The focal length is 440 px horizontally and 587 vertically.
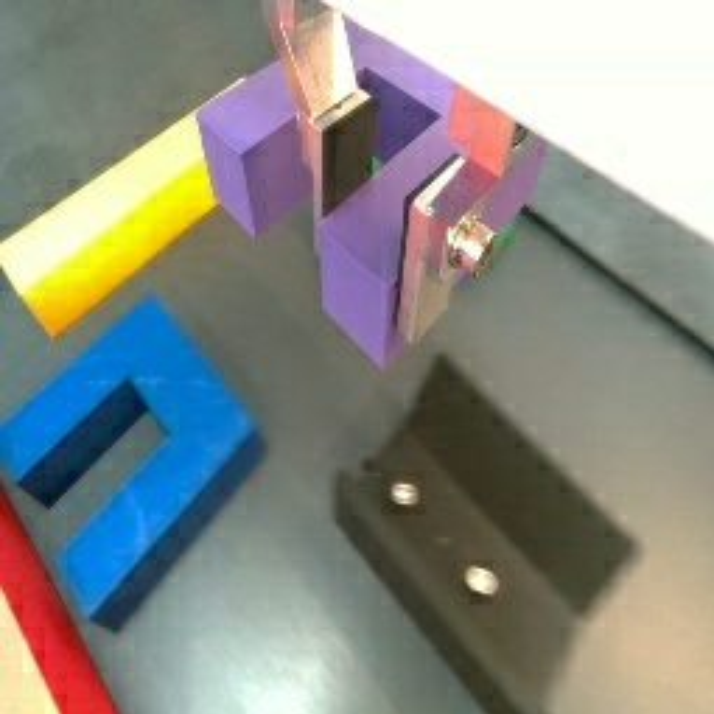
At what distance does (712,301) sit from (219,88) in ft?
1.307

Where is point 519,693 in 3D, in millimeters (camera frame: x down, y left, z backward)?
(98, -63, -168)

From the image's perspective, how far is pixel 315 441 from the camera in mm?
262

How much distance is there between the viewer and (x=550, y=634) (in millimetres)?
216

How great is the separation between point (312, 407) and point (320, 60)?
0.552ft

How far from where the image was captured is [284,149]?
0.182m

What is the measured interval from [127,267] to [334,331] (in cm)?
15.2

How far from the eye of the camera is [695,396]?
28.3cm

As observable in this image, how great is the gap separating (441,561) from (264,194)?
0.162 metres

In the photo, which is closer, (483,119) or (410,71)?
(483,119)

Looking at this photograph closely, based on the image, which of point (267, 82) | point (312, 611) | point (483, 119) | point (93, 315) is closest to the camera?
point (483, 119)

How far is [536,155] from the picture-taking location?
0.184 meters

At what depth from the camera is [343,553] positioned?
0.773 feet

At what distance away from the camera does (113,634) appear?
215mm

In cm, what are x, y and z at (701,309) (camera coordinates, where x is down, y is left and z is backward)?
(-2.4, -22.8, -29.2)

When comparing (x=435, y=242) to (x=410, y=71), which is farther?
(x=410, y=71)

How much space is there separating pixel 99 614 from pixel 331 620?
109 mm

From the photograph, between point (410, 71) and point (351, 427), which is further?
point (351, 427)

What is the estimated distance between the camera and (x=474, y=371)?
0.286m

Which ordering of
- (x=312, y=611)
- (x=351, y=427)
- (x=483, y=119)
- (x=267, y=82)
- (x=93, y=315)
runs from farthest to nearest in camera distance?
(x=93, y=315)
(x=351, y=427)
(x=312, y=611)
(x=267, y=82)
(x=483, y=119)

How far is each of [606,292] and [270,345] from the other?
0.787 ft

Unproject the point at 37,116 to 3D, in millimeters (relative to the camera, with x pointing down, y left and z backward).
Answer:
(-131, 232, -313)

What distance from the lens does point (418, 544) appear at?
0.232 metres
